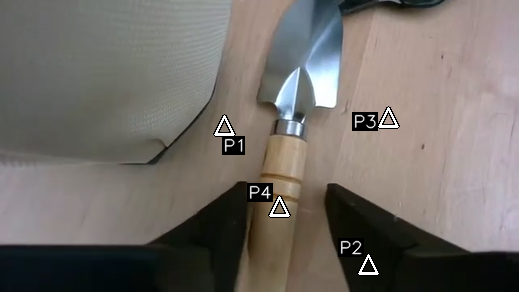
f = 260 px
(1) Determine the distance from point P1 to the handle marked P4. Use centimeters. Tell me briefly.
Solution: Looks like 3.9cm.
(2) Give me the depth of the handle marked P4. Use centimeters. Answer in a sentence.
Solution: The handle marked P4 sits about 9.6cm away.
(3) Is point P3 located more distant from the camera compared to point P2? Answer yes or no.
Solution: yes
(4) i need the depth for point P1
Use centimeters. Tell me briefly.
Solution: Around 10.7cm.
